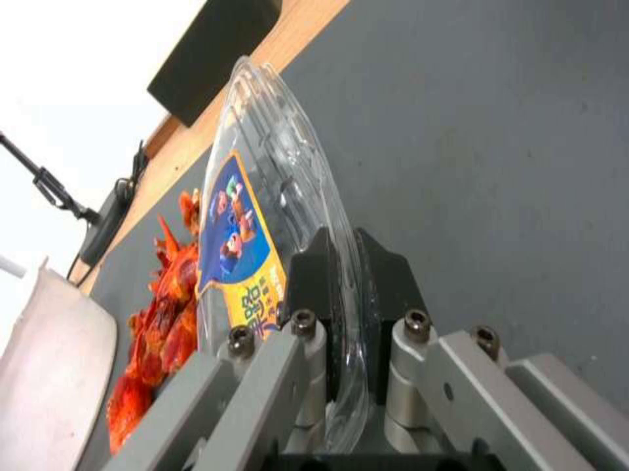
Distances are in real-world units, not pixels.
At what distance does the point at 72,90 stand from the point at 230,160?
0.67 m

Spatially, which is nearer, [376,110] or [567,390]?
[567,390]

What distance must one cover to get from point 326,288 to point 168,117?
0.63 metres

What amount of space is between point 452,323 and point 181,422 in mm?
98

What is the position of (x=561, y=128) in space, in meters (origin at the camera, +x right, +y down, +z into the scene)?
(0.095, -0.031, 0.122)

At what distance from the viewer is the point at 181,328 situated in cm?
22.7

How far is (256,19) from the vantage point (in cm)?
44.8

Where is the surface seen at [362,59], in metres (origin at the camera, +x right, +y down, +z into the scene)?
(0.036, -0.103, 0.244)

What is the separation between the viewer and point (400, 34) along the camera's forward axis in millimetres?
223

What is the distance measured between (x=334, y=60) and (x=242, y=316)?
19.4cm

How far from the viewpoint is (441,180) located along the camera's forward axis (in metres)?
0.15

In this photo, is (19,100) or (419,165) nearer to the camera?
(419,165)

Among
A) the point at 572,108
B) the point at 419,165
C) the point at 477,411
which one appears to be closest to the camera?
the point at 477,411

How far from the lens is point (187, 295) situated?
0.25 metres

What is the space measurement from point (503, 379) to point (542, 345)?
46 mm

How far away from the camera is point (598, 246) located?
100mm

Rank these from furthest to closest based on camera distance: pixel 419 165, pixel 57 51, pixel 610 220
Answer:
pixel 57 51
pixel 419 165
pixel 610 220

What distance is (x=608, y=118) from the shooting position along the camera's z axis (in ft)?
0.37

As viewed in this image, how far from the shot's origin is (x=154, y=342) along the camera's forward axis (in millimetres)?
237

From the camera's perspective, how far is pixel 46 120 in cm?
68.9

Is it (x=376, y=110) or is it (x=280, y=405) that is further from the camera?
(x=376, y=110)

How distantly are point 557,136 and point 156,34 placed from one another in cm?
60.1

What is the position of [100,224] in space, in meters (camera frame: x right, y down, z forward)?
(-0.414, -0.017, 0.607)
